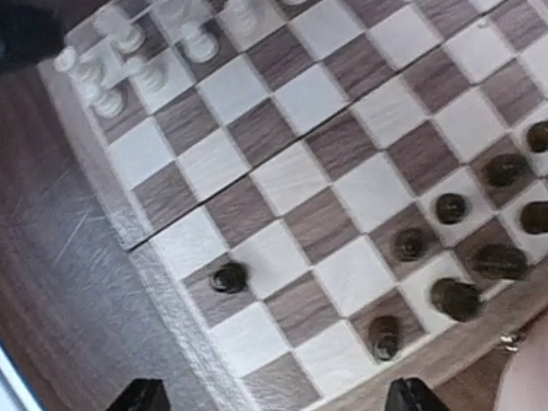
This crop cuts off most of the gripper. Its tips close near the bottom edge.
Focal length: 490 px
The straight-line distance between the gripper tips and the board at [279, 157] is 165 mm.
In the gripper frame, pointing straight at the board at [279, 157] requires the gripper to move down.
